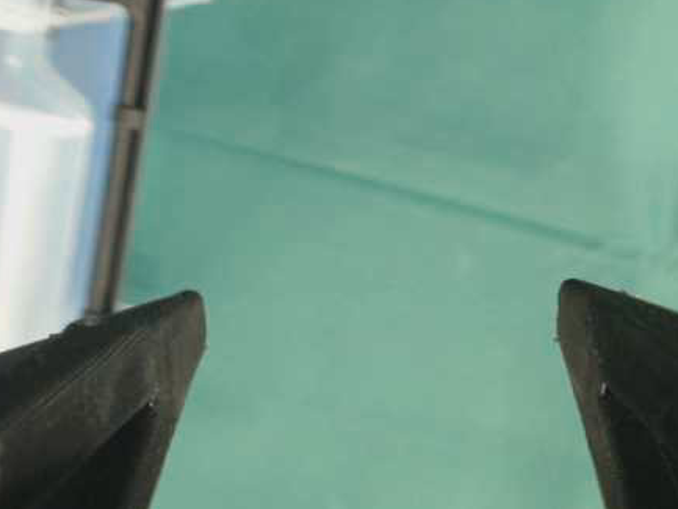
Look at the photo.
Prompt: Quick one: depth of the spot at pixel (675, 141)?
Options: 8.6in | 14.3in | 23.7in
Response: 14.3in

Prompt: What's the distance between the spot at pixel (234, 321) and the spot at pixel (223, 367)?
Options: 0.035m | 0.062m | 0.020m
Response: 0.020m

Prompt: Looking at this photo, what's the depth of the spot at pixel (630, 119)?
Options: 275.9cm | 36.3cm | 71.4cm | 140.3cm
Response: 36.3cm

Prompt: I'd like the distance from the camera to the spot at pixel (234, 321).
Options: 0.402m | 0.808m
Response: 0.402m

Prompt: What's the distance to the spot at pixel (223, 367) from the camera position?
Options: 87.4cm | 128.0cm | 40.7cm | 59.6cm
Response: 40.7cm

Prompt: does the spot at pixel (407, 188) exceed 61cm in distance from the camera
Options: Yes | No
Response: No

